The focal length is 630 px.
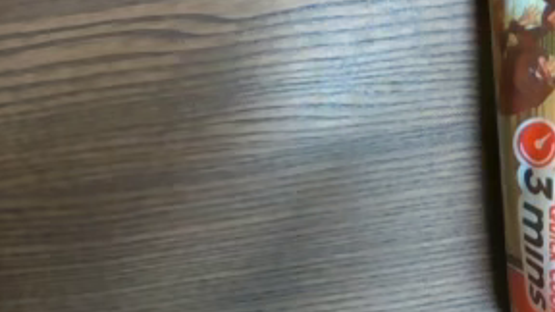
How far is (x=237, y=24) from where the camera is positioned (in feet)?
0.863

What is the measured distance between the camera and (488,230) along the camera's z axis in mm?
277

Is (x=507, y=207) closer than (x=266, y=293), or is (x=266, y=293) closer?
(x=507, y=207)

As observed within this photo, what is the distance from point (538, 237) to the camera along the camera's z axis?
238mm

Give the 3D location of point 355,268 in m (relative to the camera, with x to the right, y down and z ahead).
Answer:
(0.034, 0.048, 0.277)

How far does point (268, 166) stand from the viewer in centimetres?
27.1

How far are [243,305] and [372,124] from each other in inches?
3.77

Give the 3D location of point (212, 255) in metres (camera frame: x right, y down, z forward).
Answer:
(-0.027, 0.042, 0.275)

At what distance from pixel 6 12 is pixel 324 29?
0.439ft

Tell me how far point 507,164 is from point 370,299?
0.083m

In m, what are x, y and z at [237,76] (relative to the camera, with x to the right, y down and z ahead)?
(-0.017, -0.034, 0.266)

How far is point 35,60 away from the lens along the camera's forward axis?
0.263 m

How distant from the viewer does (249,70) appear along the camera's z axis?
26.6 centimetres

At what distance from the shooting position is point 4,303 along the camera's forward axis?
91mm

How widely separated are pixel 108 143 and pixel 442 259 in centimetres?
15.2

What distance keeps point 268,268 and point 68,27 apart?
133 mm

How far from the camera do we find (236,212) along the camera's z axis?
0.897 feet

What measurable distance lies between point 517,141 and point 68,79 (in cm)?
18.5

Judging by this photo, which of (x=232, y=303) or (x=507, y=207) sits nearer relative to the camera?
(x=507, y=207)

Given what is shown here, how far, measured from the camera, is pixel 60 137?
26.8 cm
